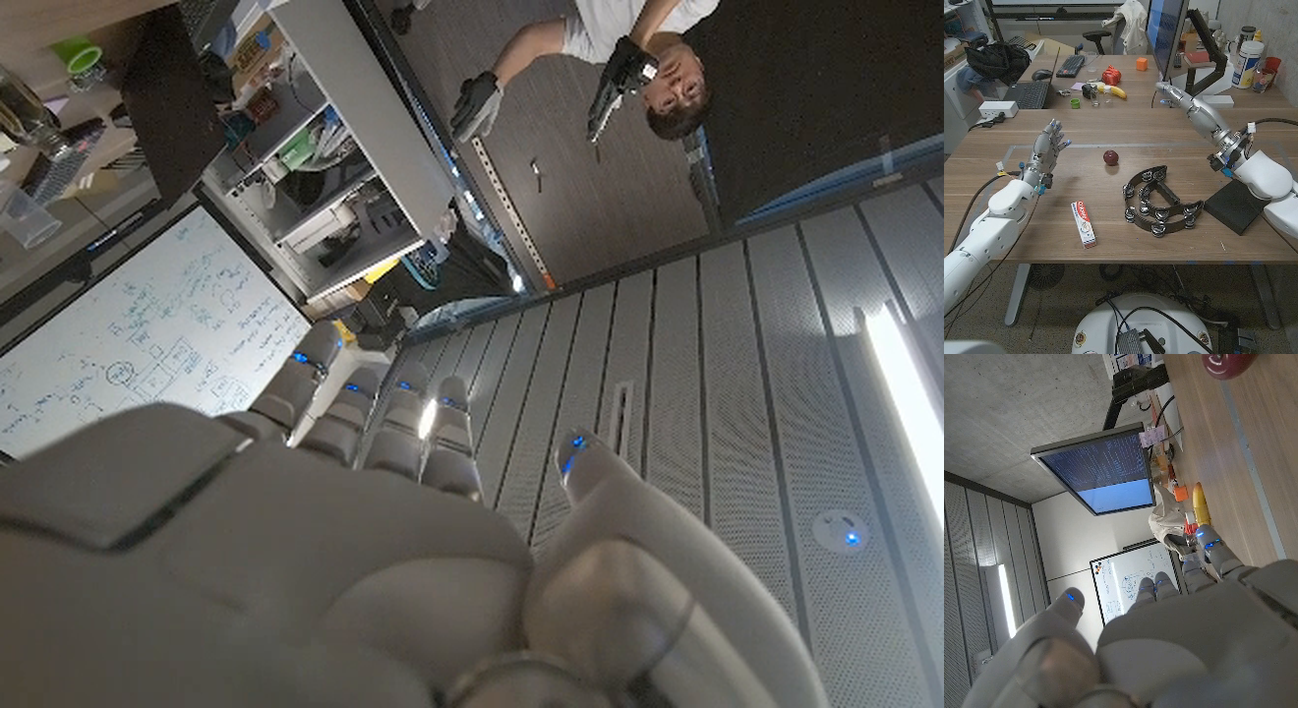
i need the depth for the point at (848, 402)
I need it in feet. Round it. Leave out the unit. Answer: 4
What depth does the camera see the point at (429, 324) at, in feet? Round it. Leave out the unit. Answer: 10
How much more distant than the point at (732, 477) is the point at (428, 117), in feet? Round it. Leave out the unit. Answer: 2
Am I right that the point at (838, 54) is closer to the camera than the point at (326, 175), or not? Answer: yes
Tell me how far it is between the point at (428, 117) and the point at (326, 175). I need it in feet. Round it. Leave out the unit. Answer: 2
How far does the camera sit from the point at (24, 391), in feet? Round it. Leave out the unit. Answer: 5
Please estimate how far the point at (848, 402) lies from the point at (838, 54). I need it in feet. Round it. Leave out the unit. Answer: 3
